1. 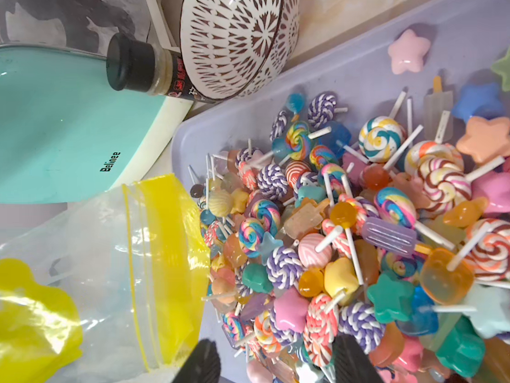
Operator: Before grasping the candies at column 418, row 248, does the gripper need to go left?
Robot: no
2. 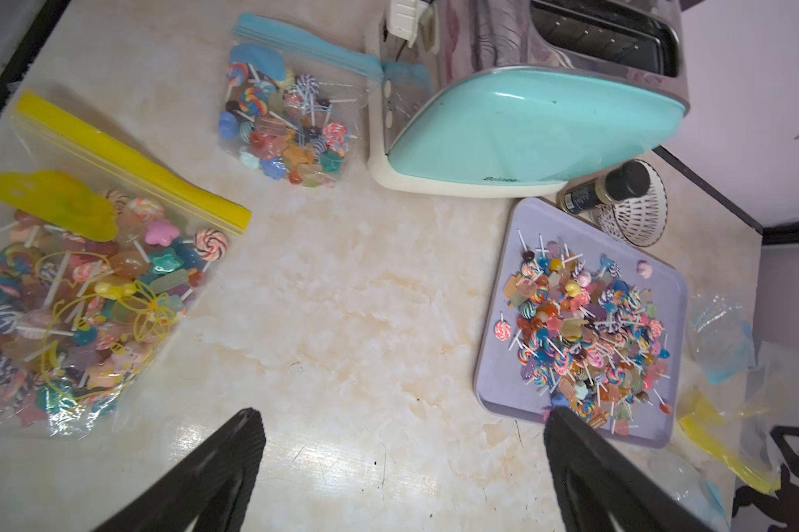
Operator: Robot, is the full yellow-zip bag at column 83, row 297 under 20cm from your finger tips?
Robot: no
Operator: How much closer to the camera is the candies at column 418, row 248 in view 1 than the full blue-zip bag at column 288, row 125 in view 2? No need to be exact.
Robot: 14cm
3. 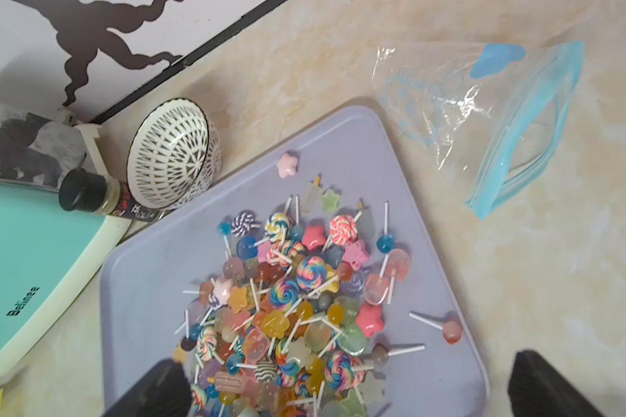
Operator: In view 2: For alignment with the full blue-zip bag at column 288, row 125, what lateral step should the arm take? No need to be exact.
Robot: 11cm to the left
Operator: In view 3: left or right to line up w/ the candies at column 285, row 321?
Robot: left
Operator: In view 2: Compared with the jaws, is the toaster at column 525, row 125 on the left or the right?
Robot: right
